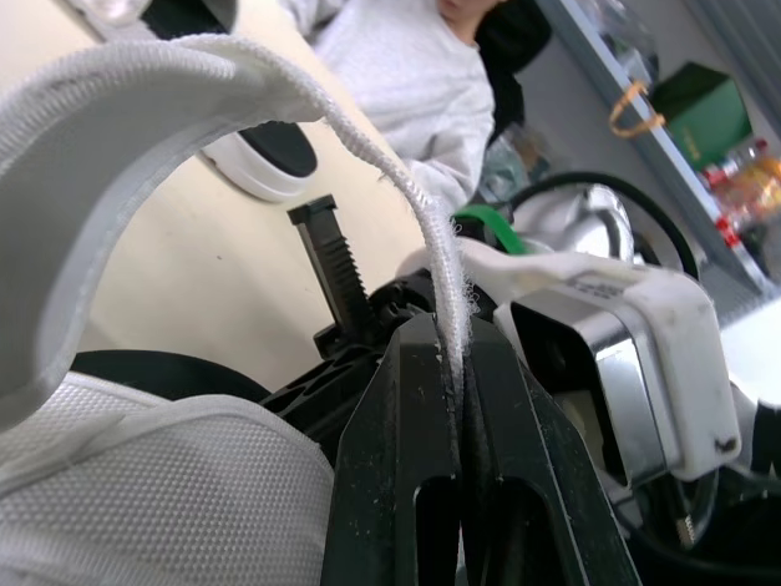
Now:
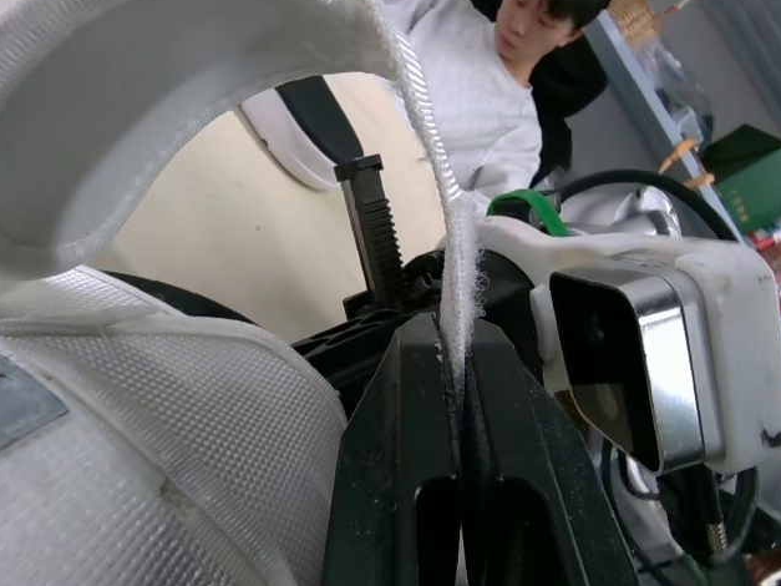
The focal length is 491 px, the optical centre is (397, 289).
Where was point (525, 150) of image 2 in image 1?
[477, 111]
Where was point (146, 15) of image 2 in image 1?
[81, 159]
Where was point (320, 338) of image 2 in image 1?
[297, 386]
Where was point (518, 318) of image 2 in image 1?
hidden
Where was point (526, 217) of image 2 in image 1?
[482, 235]
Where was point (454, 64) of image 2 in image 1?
[396, 30]
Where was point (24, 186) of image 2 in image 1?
out of view
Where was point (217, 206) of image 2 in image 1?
[175, 244]
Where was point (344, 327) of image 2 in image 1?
[318, 370]
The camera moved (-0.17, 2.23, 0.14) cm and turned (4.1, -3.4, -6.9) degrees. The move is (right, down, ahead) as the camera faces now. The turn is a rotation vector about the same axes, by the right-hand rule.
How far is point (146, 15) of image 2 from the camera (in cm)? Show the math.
Match in image 1: (81, 159)
Lens distortion: small
Without the rotation = (81, 159) rotated by (-4.1, 3.4, 6.9) degrees = (141, 166)
Parallax in y = 166 - 15 = 151 px
Pixels from centre = 166 - 289 = -123 px
Depth = (focal length * move down - pixels from centre * move ahead) / parallax = (491 * 2.23 - (-123) * 0.14) / 151 = (1094.93 - (-17.22)) / 151 = 1112.15 / 151 = 7.4 cm
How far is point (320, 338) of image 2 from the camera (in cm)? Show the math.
Match in image 1: (297, 386)
Lens distortion: small
Without the rotation = (297, 386) rotated by (-4.1, 3.4, 6.9) degrees = (313, 411)
Parallax in y = 411 - 338 = 73 px
Pixels from centre = 411 - 289 = 122 px
Depth = (focal length * move down - pixels from centre * move ahead) / parallax = (491 * 2.23 - 122 * 0.14) / 73 = (1094.93 - 17.08) / 73 = 1077.85 / 73 = 14.8 cm
